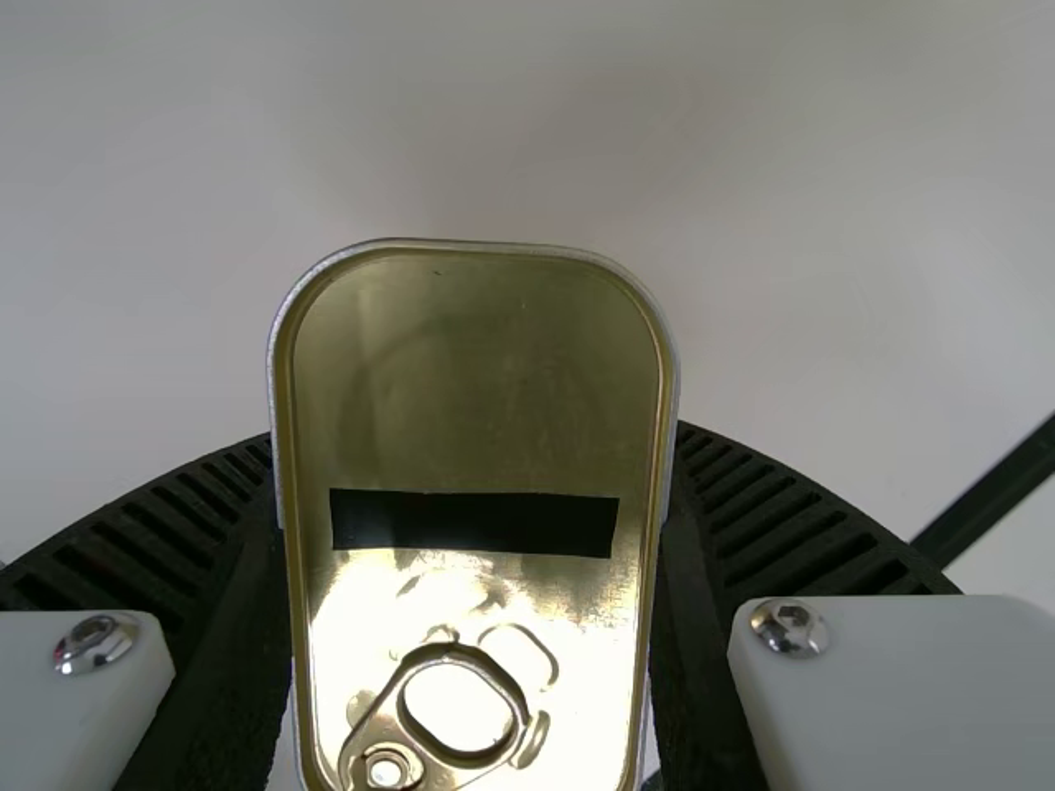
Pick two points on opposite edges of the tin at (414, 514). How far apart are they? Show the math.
True size ≈ 5.3 cm
Edges: (279, 514), (665, 514)
Size in the image = 665 - 279 = 386 px
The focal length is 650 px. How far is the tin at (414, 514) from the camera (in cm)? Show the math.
Depth = focal length × true size / size in the image = 650 × 5.3 / 386 = 8.9 cm
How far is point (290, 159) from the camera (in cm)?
18.2
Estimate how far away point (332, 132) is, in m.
0.181
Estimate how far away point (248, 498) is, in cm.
9.6
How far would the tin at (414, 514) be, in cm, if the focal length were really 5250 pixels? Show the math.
Depth = focal length × true size / size in the image = 5250 × 5.3 / 386 = 72.1 cm
